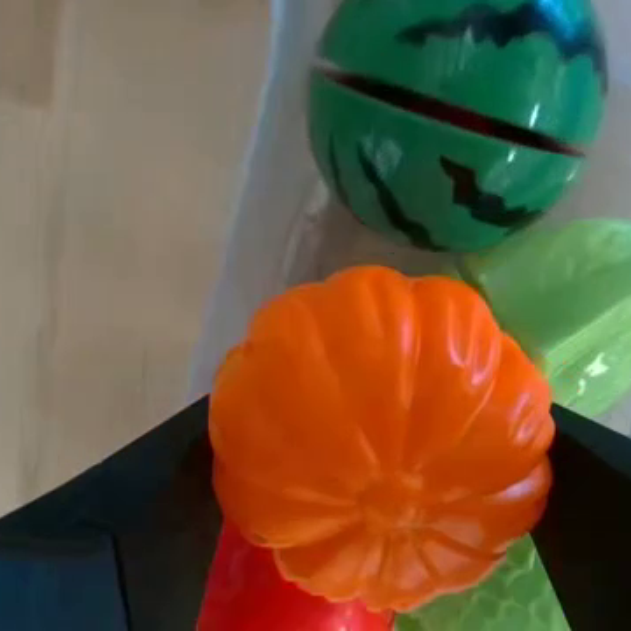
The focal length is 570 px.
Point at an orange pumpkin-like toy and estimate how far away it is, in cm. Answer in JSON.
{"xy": [375, 430], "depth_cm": 7.4}
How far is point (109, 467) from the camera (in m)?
0.07
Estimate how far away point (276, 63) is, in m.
0.15
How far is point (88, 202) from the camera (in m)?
0.16
